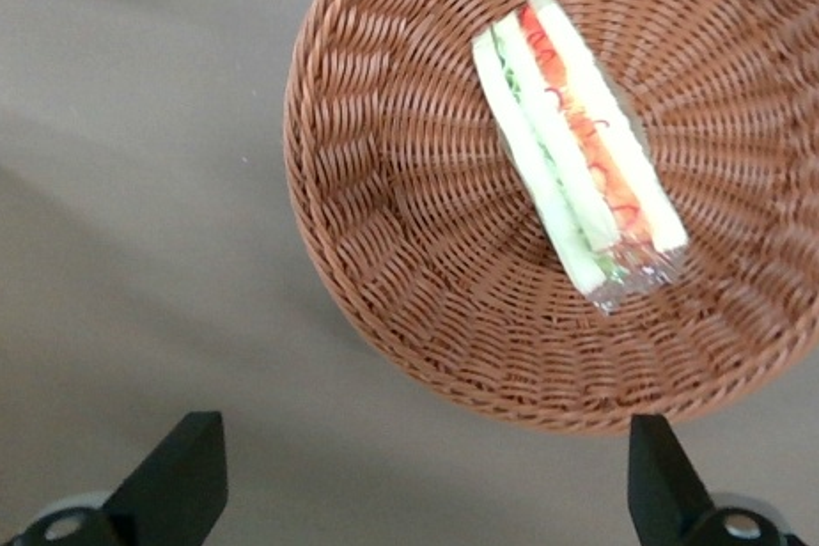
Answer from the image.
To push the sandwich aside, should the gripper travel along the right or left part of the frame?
Right.

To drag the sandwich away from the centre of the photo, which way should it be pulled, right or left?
Right.

